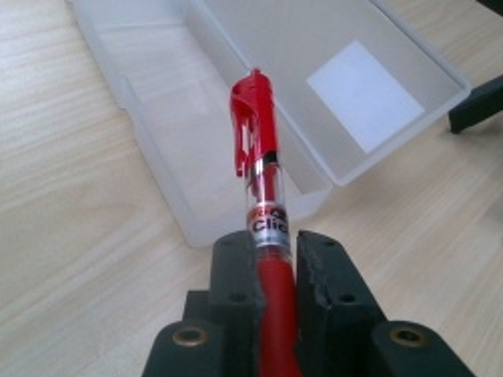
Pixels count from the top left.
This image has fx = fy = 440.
[INFO] the white label near (371, 105) observed depth (meters): 0.21
[INFO] breadth of the white label near (371, 105) (meters): 0.03
